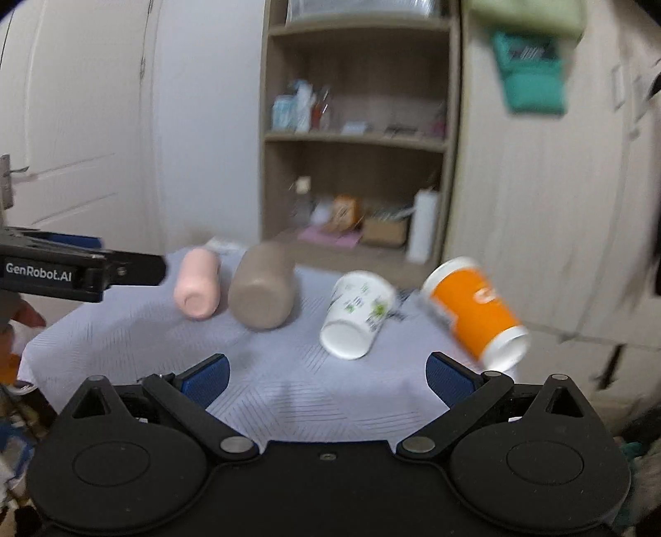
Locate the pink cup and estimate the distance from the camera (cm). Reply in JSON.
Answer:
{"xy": [197, 285], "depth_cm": 34.4}

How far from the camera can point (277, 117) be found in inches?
28.02

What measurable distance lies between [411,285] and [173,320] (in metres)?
0.533

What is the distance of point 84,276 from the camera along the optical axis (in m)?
0.110

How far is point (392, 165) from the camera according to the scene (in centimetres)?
91.1

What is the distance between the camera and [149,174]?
4.224 ft

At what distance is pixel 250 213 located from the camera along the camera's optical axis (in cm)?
126.0

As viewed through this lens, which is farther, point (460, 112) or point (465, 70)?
point (460, 112)

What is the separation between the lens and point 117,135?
3.400 feet

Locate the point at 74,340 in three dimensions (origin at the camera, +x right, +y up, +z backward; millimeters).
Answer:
(-335, -71, -296)

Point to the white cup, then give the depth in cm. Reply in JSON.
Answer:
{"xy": [357, 314], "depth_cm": 30.6}

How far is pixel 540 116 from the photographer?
1.408 feet

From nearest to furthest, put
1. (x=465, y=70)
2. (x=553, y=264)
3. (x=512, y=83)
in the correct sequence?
(x=512, y=83) → (x=465, y=70) → (x=553, y=264)

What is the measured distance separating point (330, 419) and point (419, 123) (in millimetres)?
884

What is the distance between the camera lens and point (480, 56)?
424 millimetres

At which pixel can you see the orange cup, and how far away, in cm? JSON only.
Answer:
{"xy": [475, 312], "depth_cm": 31.1}

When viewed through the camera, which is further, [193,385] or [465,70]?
[465,70]

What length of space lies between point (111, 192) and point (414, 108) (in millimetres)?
1303

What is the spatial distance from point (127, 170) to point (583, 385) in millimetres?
1947

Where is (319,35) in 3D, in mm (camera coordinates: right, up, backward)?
(-26, 664, -613)
